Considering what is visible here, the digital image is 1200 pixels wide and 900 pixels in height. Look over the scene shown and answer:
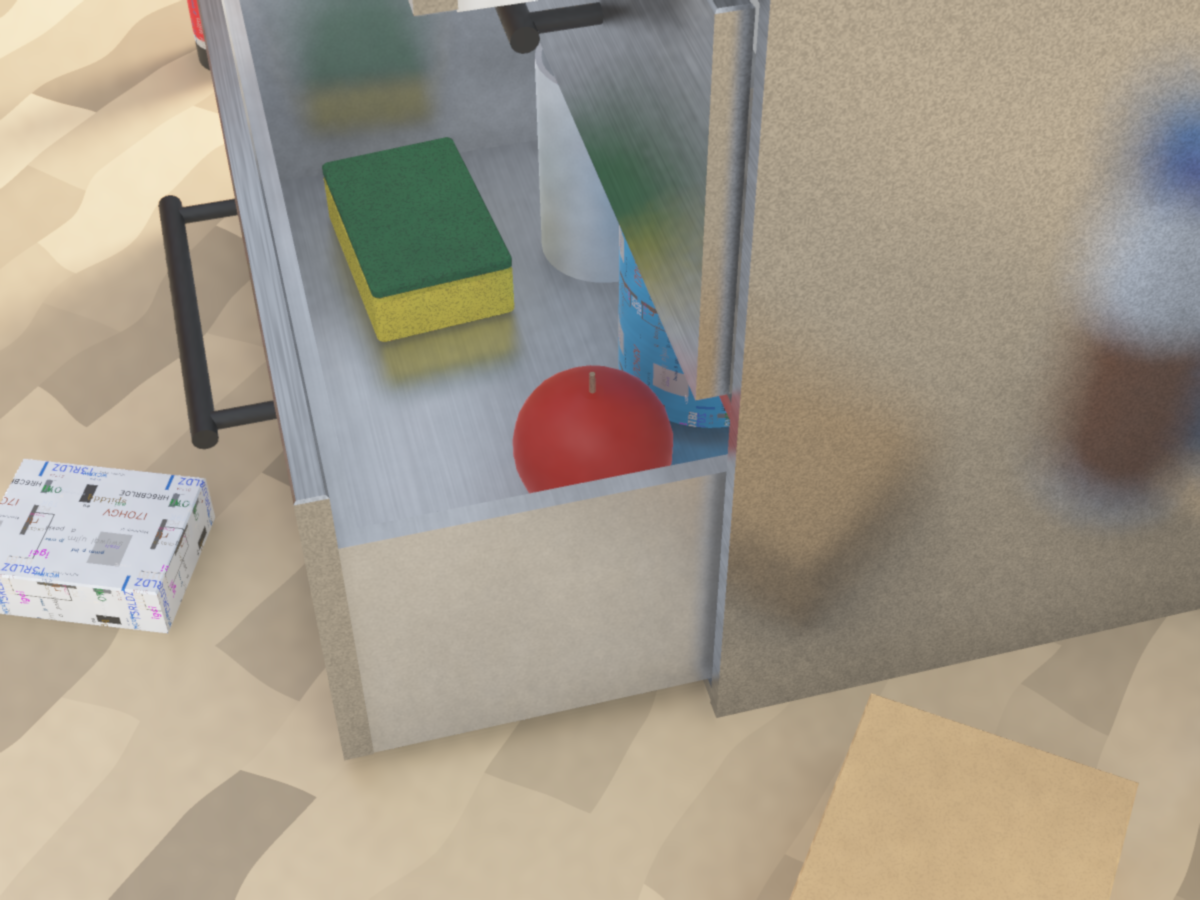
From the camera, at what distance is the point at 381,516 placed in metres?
0.770

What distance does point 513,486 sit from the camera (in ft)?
2.565

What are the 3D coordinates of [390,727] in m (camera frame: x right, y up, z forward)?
(-0.082, -0.109, 0.677)

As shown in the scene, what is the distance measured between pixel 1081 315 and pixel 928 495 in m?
0.090

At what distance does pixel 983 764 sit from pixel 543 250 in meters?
0.379

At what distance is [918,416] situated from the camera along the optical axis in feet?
1.985

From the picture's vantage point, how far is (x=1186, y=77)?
52.5 centimetres

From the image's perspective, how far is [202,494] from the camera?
2.503ft

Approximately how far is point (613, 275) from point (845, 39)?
40.1cm

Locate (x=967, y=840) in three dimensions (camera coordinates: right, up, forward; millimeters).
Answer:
(132, -140, 617)

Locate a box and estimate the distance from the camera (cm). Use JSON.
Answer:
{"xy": [100, 544], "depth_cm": 73.7}

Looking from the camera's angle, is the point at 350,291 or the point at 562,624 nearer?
the point at 562,624

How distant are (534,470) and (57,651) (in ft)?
0.711

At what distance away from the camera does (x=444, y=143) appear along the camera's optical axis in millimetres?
904

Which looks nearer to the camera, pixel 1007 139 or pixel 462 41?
pixel 1007 139

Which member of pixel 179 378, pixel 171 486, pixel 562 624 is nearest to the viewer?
pixel 562 624

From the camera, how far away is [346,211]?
0.865 metres

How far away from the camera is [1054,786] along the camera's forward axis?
63.2 centimetres
